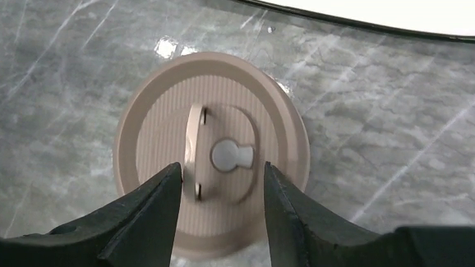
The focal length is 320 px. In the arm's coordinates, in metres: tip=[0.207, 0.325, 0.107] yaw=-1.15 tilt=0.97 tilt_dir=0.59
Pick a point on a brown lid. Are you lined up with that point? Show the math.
Brown lid: pixel (223, 143)
Spot straight below the gripper: (233, 170)
Error right in the picture ~ -0.005 m
Error up in the picture ~ 0.014 m
Picture right, in the arm's axes = (cos(yaw), sin(yaw)) = (cos(-1.15), sin(-1.15)) = (0.408, -0.913)
Picture up, in the arm's axes = (-sin(yaw), cos(yaw)) = (0.913, 0.408)
Move = error right * picture right + error up * picture up = -0.005 * (0.408, -0.913) + 0.014 * (0.913, 0.408) = (0.011, 0.010) m
Target = tip + move = (0.207, 0.325) + (0.011, 0.010) = (0.218, 0.335) m
Length of the move = sqrt(0.011**2 + 0.010**2) = 0.015 m
Lined up (within 0.02 m)? 0.015 < 0.02, so yes
